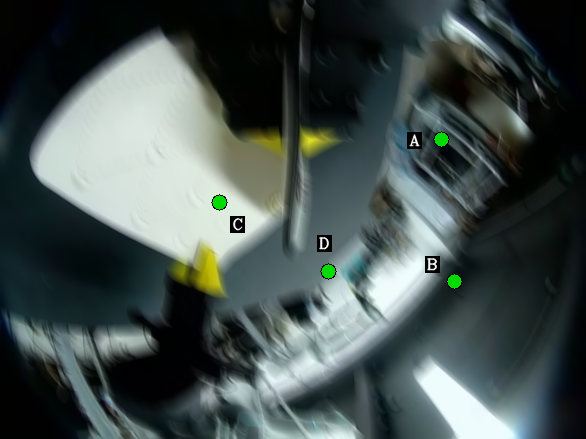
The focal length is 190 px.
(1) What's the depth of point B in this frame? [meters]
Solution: 3.7
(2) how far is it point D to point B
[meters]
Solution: 4.8
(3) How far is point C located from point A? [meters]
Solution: 3.8
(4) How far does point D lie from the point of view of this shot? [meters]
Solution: 1.6
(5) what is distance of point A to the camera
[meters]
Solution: 2.4
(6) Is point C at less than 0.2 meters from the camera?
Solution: Yes.
